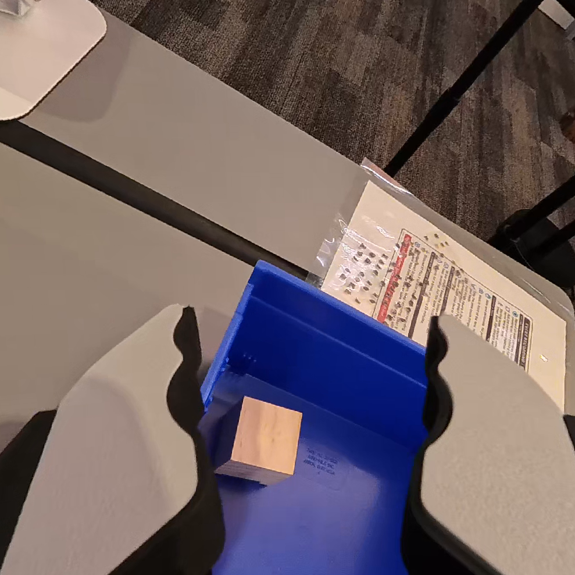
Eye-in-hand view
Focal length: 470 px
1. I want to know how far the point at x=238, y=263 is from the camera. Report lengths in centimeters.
About 37.1cm
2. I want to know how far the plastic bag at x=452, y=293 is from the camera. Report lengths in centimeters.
About 46.0cm
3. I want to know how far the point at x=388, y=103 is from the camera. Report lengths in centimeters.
About 199.1cm
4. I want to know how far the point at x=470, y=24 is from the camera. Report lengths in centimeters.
About 277.6cm
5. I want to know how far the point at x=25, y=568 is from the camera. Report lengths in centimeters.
About 5.9cm
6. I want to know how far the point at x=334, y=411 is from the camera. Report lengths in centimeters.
About 33.2cm
